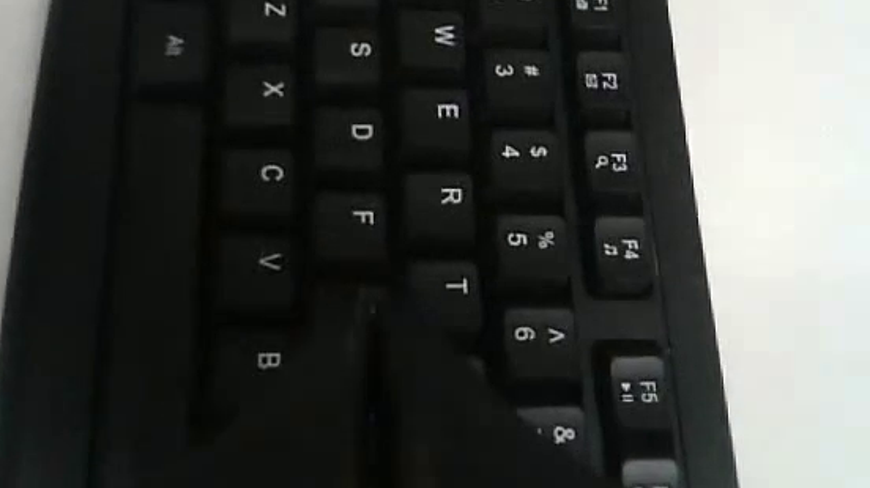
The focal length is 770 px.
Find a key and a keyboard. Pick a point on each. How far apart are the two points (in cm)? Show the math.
Key: at (171, 35), depth ~ 16.9 cm
Keyboard: at (353, 54), depth ~ 17.1 cm
Difference in the image plane ~ 4.0 cm
Depth difference = 17.1 - 16.9 = 0.2 cm
Straight-line distance = sqrt(difference in the image plane**2 + depth difference**2) = sqrt(4.0**2 + 0.2**2) = 4.0 cm
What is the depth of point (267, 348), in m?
0.151
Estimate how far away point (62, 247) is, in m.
0.158
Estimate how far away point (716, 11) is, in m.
0.204
